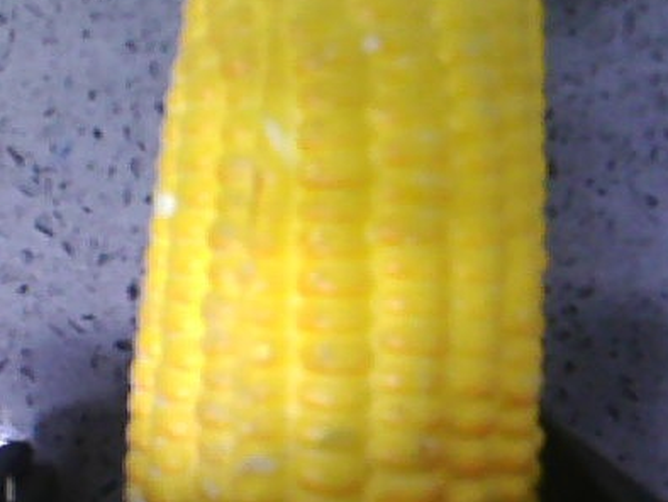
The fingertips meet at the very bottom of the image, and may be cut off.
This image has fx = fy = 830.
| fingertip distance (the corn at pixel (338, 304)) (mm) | 43 |
